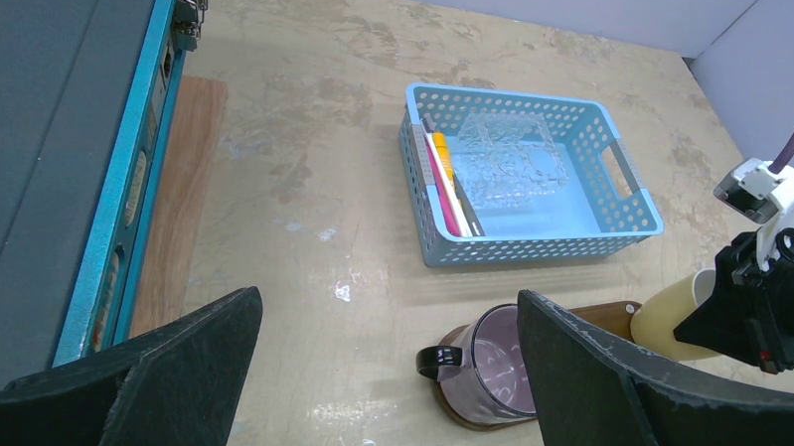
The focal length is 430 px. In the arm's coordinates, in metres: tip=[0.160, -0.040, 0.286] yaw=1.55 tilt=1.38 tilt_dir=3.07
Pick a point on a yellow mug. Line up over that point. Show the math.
Yellow mug: pixel (668, 308)
Where the gripper would land: (314, 410)
Offset right in the picture ≈ 0.334 m
Offset up in the picture ≈ 0.095 m
Picture right, in the arm's axes = (cos(yaw), sin(yaw)) = (cos(1.55), sin(1.55)) = (0.021, 1.000)
Picture up, in the arm's axes = (-sin(yaw), cos(yaw)) = (-1.000, 0.021)
Move = offset right × picture right + offset up × picture up = 0.334 × (0.021, 1.000) + 0.095 × (-1.000, 0.021) = (-0.088, 0.336) m
New position = tip + move = (0.160, -0.040) + (-0.088, 0.336) = (0.072, 0.296) m
Length of the move = √((-0.088)² + 0.336²) = 0.347 m
Already lined up (within 0.02 m)? 0.347 ≥ 0.02, so no
